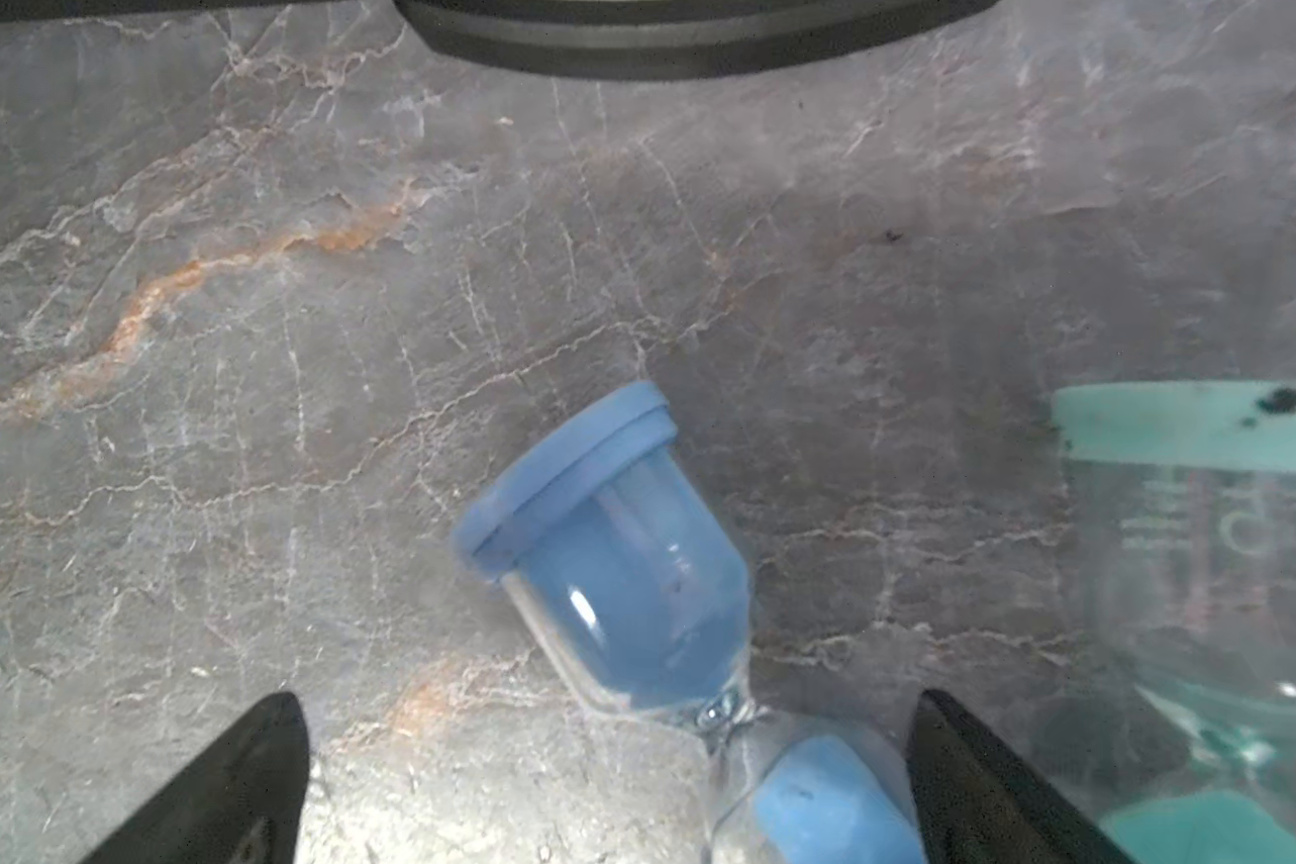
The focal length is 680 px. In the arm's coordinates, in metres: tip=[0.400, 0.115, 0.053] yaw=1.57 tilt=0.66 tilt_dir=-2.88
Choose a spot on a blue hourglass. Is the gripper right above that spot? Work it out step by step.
Blue hourglass: pixel (622, 571)
Where the gripper would land: (632, 714)
Error right in the picture ≈ -0.001 m
Error up in the picture ≈ 0.021 m
Picture right, in the arm's axes = (cos(yaw), sin(yaw)) = (cos(1.57), sin(1.57)) = (0.001, 1.000)
Picture up, in the arm's axes = (-sin(yaw), cos(yaw)) = (-1.000, 0.001)
Move = error right · picture right + error up · picture up = -0.001 · (0.001, 1.000) + 0.021 · (-1.000, 0.001) = (-0.021, -0.001) m
Target = tip + move = (0.400, 0.115) + (-0.021, -0.001) = (0.379, 0.114) m
Distance to move = √((-0.021)² + (-0.001)²) = 0.021 m
Lined up (within 0.02 m)? 0.021 ≥ 0.02, so no
